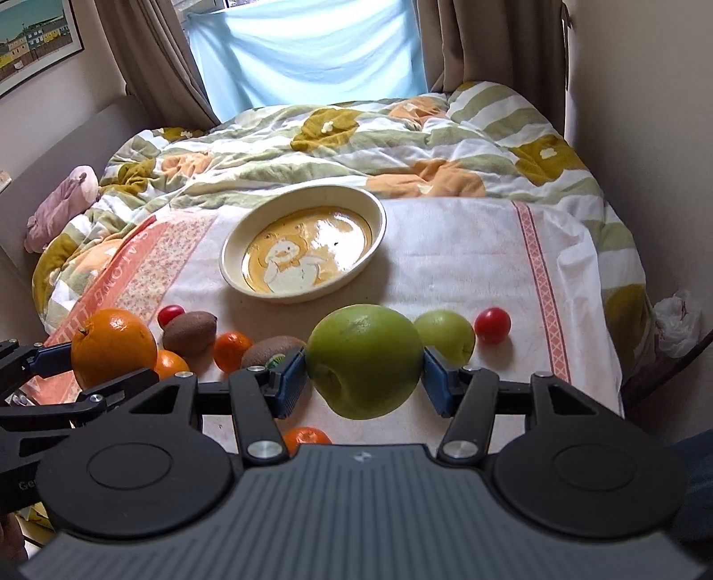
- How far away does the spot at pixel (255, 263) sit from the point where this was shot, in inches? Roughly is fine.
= 15
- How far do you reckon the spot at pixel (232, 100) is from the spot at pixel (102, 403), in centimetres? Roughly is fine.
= 184
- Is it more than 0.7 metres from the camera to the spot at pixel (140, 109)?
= yes
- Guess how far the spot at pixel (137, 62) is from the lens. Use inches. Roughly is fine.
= 46
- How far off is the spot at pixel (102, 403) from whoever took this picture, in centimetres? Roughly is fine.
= 10
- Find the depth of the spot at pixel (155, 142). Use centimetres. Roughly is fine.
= 125
